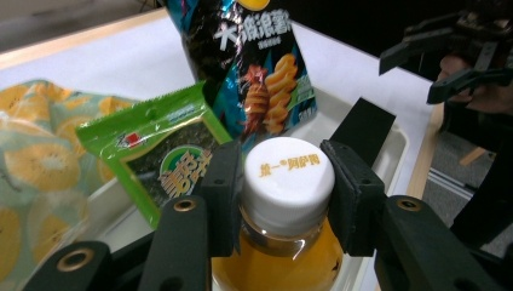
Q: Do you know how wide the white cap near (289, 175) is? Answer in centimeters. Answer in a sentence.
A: The width across the white cap near (289, 175) works out to 2.7 centimeters.
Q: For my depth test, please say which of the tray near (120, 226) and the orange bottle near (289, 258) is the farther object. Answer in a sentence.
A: Between the tray near (120, 226) and the orange bottle near (289, 258), the one lying at greater depth is the tray.
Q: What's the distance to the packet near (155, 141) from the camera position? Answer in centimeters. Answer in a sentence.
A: The packet near (155, 141) lies at roughly 22.8 centimeters from the camera.
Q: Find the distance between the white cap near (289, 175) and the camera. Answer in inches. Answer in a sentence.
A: The white cap near (289, 175) has a depth from the camera of 3.3 inches.
